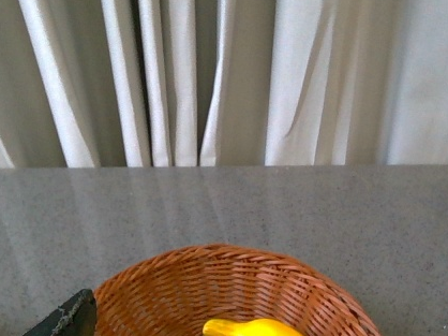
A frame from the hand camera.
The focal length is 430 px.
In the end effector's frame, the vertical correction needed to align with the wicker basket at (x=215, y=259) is 151 mm down.
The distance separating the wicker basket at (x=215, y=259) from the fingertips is 266 mm.
